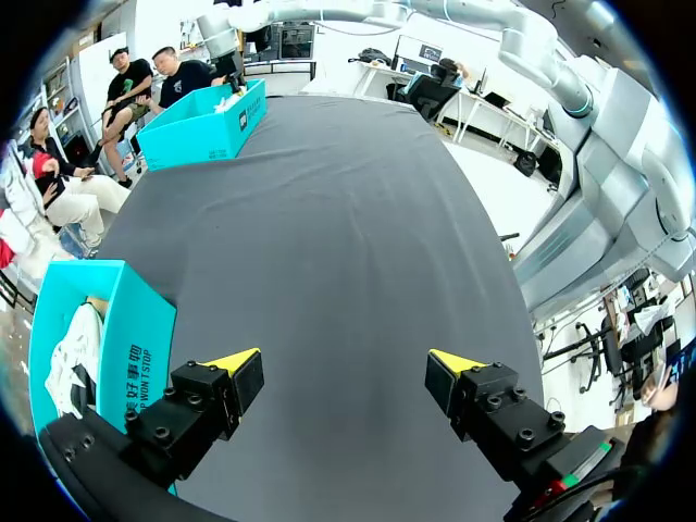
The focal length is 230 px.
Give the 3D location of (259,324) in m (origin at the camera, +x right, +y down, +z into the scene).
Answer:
(-0.122, 0.081, 0.299)

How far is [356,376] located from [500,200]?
7.940 feet

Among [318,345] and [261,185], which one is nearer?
[318,345]

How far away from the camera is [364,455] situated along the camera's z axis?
22.2 centimetres

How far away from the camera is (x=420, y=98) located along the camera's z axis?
1773 millimetres

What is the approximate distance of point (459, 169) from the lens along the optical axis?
24.04 inches

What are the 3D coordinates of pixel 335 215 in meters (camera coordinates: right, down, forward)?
(-0.020, -0.095, 0.423)

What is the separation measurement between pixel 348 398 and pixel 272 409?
100 millimetres

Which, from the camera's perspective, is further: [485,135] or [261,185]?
[485,135]

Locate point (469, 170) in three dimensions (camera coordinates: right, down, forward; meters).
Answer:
(1.361, -1.065, 2.121)

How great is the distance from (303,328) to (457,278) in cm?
28.0

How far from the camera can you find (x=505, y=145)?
120.17 inches

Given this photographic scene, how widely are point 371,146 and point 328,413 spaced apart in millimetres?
638

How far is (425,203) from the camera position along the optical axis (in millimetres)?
481

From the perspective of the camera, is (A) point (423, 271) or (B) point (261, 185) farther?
(B) point (261, 185)

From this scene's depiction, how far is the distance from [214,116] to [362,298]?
0.502m

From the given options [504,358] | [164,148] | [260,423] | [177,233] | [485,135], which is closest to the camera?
[260,423]

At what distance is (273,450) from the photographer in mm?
210

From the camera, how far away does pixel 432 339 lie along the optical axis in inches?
12.59

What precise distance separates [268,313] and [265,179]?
0.304 meters

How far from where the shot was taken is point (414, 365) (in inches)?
11.65

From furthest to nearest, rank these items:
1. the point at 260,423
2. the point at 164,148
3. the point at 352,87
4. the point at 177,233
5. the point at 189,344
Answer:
the point at 352,87
the point at 164,148
the point at 177,233
the point at 189,344
the point at 260,423

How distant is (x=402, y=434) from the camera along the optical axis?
0.792 feet
